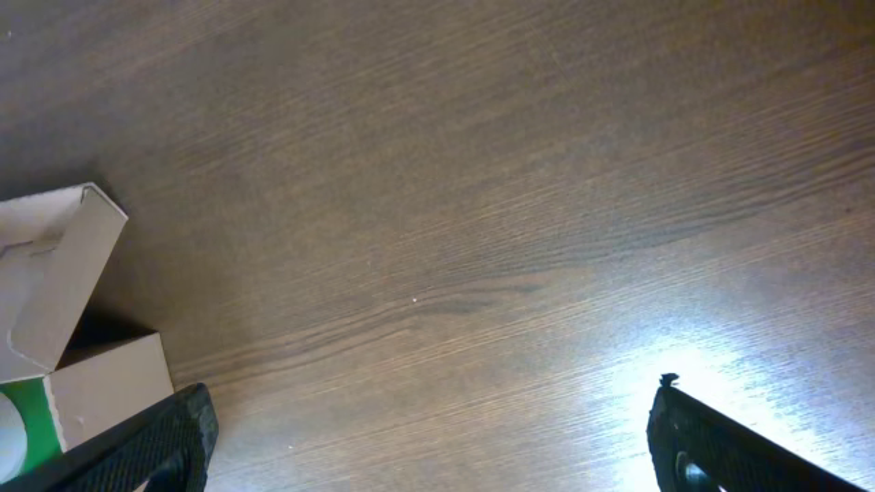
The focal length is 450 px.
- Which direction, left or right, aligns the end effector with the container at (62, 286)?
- Left.
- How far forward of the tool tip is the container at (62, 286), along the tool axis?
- About 7.5 in.
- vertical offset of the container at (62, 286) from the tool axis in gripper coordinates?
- 3.2 in down.
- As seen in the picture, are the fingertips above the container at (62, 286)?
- No.
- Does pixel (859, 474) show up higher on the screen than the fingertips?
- No.
